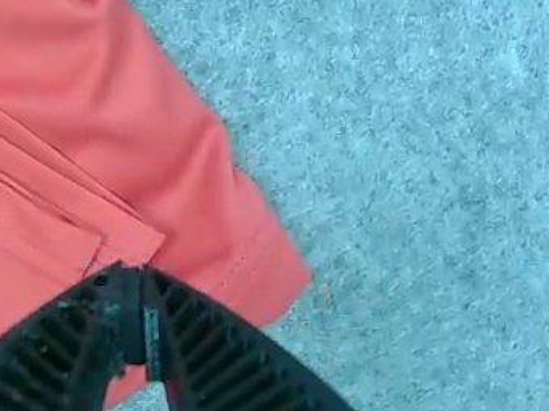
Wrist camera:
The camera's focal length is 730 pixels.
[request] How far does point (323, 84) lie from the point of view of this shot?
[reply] 268 mm
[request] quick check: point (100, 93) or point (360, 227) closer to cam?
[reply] point (100, 93)
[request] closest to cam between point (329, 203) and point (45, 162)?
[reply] point (45, 162)
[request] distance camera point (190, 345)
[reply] 110 mm
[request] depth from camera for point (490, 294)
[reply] 311 mm
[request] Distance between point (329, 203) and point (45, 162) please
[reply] 107 mm
